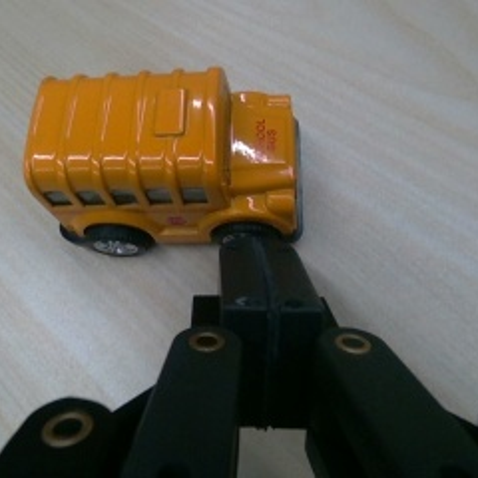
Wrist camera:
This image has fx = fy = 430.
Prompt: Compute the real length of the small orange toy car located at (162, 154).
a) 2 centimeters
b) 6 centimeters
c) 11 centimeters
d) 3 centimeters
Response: b

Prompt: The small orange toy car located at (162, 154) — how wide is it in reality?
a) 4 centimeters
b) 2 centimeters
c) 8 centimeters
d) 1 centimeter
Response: a

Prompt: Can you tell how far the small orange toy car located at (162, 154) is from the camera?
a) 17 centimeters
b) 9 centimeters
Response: b

